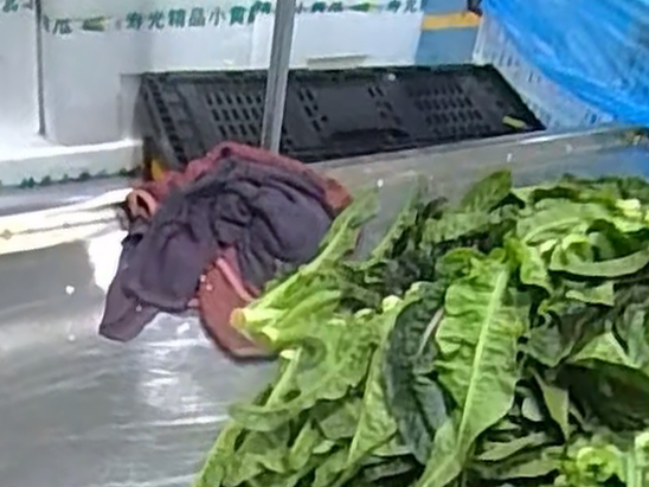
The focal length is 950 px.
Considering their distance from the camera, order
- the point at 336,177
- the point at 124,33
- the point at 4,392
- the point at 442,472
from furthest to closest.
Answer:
the point at 124,33 → the point at 336,177 → the point at 4,392 → the point at 442,472

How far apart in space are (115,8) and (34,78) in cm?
16.5

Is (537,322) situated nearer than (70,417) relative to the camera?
Yes

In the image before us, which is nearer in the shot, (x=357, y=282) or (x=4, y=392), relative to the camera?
(x=357, y=282)

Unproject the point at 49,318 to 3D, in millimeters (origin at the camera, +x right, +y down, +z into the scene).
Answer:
(-237, 64, 808)

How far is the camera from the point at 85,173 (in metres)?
1.39

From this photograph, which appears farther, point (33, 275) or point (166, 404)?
point (33, 275)

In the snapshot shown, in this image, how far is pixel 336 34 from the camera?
4.836 ft

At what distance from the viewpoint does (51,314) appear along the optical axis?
81.1 cm

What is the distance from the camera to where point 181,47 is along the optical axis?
135.3 centimetres

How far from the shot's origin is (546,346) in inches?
18.74

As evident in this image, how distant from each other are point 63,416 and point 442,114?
902mm

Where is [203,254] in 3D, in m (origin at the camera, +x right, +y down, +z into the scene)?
(-0.110, 0.010, 0.862)

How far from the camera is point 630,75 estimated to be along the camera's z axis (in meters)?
1.27

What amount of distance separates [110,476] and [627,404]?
1.210ft

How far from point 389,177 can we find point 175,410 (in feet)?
1.50

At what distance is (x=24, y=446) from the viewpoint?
67.0 centimetres

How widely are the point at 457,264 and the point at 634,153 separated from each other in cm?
71.0

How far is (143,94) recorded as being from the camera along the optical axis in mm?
1369

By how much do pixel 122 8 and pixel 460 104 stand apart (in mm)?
521

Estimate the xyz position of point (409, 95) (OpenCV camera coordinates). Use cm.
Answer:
(12.5, -22.0, 141.9)

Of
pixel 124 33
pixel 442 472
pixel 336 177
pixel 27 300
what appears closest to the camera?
pixel 442 472

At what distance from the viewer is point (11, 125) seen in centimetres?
134.8
